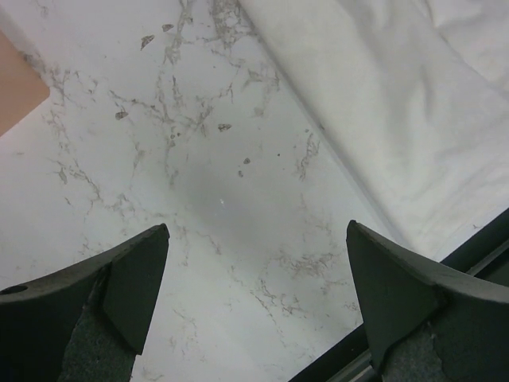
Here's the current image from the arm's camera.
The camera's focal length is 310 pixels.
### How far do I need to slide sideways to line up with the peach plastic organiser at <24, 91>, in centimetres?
left 17.3

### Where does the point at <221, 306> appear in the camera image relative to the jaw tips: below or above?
below

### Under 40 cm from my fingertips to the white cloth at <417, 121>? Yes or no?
yes

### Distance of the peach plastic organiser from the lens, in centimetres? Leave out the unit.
22.9

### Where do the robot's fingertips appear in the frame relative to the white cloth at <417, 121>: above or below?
below

